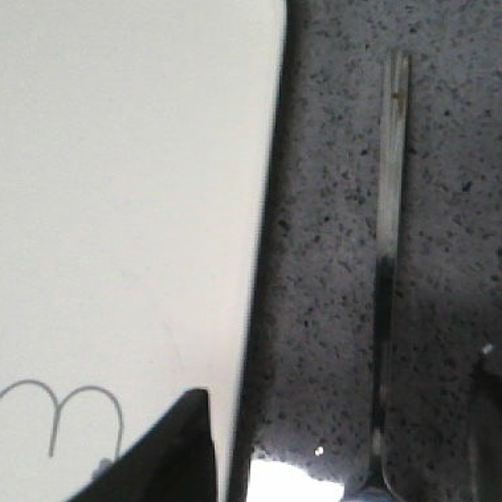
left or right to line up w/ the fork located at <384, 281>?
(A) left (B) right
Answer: B
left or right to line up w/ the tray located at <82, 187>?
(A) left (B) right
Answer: A
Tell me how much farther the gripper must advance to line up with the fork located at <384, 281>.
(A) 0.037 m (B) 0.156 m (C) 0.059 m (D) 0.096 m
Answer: D
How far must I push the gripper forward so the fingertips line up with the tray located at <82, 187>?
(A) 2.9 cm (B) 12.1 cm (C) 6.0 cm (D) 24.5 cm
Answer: B
